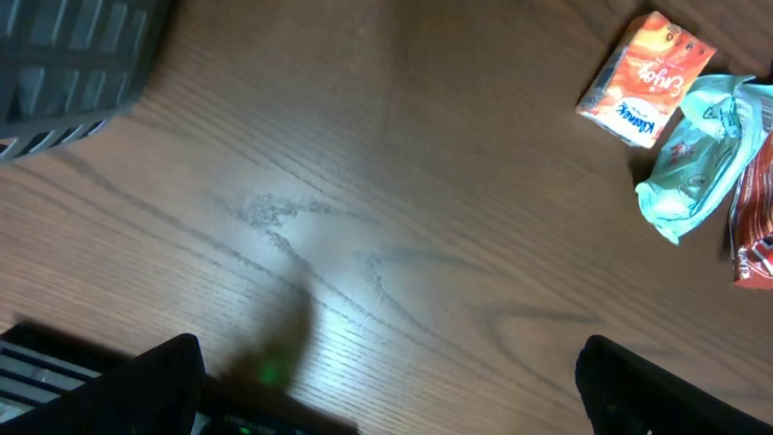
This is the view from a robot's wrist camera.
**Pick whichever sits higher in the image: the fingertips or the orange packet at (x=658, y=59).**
the orange packet at (x=658, y=59)

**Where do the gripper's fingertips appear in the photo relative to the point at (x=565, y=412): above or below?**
above

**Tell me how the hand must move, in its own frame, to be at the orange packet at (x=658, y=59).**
right: 17.6 centimeters, then up: 5.3 centimeters, then forward: 20.3 centimeters

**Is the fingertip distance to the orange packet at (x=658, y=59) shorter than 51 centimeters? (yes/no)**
yes

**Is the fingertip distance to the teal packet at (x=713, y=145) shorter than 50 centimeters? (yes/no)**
yes

